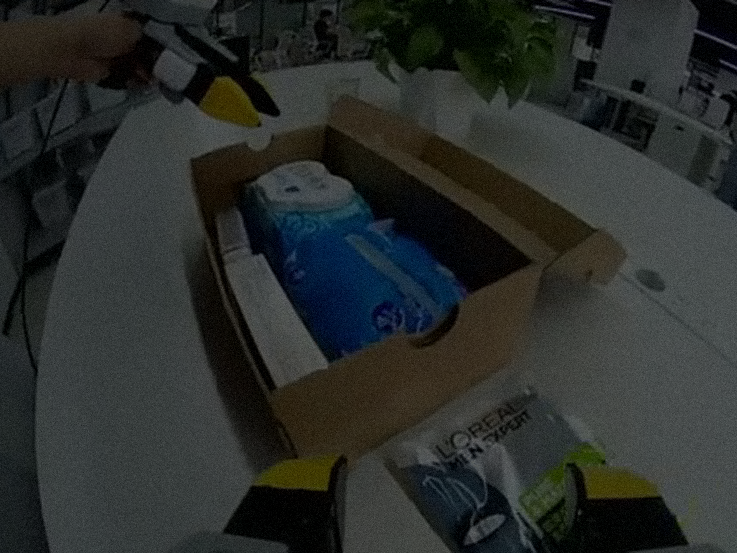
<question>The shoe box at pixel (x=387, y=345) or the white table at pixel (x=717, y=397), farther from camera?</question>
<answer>the white table</answer>
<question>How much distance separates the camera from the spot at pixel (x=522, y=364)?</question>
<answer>The camera is 239 mm from the spot at pixel (x=522, y=364).</answer>
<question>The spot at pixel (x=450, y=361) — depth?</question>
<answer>About 182 mm.</answer>
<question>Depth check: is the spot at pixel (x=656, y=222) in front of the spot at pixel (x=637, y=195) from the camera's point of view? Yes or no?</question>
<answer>yes</answer>
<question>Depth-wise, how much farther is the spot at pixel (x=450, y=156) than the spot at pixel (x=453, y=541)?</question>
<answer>Around 279 mm deeper.</answer>
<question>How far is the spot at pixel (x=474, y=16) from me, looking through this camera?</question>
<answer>Maybe 446 mm.</answer>
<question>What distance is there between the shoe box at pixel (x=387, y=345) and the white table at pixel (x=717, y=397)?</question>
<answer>I'd say 291 mm.</answer>
